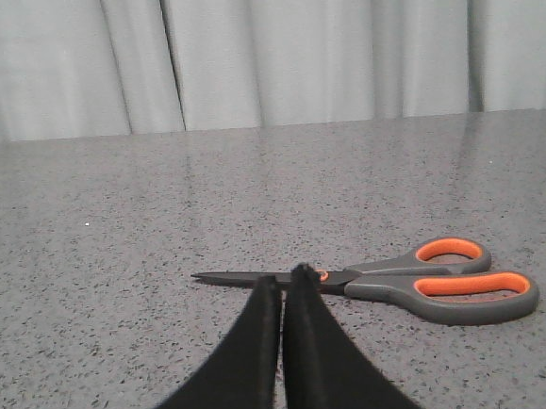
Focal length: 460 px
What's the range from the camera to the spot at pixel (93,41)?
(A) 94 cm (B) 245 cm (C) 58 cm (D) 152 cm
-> C
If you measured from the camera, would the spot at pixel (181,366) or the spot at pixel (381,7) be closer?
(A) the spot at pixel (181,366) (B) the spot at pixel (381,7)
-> A
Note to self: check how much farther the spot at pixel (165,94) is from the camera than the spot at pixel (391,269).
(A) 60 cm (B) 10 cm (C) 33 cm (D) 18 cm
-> C
